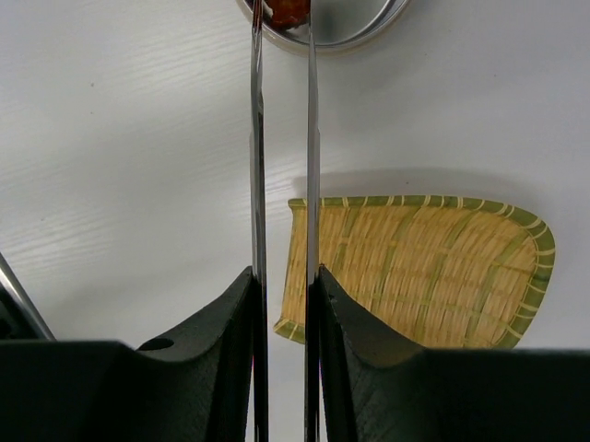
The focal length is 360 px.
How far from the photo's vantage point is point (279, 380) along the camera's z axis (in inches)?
15.04

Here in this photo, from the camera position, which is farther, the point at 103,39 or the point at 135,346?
the point at 135,346

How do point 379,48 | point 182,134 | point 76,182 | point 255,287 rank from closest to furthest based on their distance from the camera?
point 255,287
point 379,48
point 182,134
point 76,182

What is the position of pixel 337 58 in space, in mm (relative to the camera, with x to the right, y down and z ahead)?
(31, -118, 256)

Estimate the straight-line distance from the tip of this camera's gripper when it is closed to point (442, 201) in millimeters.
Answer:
159

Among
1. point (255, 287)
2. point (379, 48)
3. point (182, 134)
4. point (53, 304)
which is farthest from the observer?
point (53, 304)

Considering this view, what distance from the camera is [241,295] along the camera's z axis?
0.107 m

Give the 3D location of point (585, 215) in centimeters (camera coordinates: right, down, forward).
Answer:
(23.8, -0.7, 29.2)

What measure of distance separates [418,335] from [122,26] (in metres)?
0.347

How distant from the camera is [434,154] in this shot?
0.279 m

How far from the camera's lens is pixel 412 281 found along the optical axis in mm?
317

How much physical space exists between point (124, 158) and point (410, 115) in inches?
8.99

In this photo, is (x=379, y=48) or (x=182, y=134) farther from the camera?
(x=182, y=134)

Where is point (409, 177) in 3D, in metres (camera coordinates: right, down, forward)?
(0.091, -0.037, 0.287)

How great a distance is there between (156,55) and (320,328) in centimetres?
24.2

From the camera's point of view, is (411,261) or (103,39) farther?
(411,261)

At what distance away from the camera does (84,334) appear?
1.223ft

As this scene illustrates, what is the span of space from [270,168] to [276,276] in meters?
0.100

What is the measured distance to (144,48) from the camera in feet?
0.851

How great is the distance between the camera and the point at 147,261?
332 millimetres

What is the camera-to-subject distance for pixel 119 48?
0.855ft

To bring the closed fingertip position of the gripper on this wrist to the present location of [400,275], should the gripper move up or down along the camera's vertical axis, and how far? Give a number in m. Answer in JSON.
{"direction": "down", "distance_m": 0.025}

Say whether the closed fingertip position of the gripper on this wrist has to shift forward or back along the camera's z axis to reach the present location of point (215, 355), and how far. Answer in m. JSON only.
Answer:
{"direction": "back", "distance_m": 0.085}

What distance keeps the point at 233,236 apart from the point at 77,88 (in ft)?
0.545

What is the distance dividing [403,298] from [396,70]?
0.191 m

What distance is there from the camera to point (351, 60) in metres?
0.256

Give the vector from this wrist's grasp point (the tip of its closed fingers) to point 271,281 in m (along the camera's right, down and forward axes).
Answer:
(-0.018, 0.032, 0.183)
